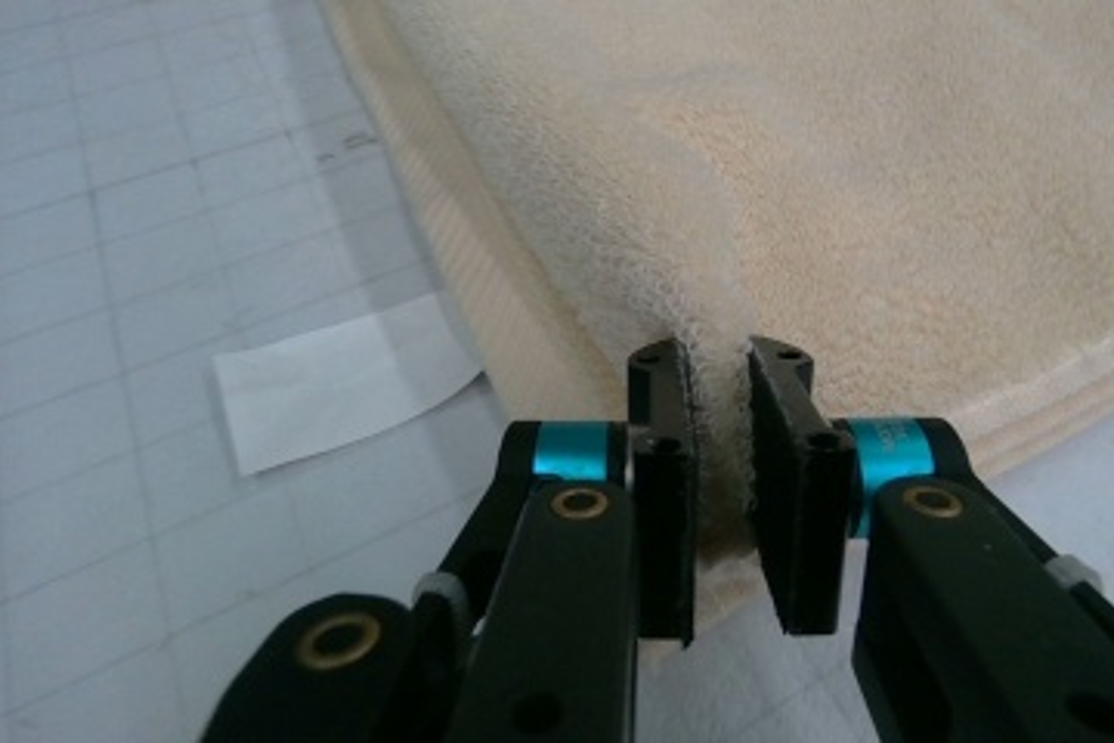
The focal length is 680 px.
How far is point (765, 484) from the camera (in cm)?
9.2
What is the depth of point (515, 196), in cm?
14.8
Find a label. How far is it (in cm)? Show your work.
Position in the image: (335, 397)
Edges: (226, 417), (466, 348)
Apparent span = sqrt((466 - 226)**2 + (417 - 348)**2) = 250 px
Physical span ~ 4.9 cm
Depth = focal length * physical span / apparent span = 680 * 4.9 / 250 = 13.3 cm
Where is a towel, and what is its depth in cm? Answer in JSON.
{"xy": [991, 199], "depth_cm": 15.2}
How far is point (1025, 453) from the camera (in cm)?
12.1
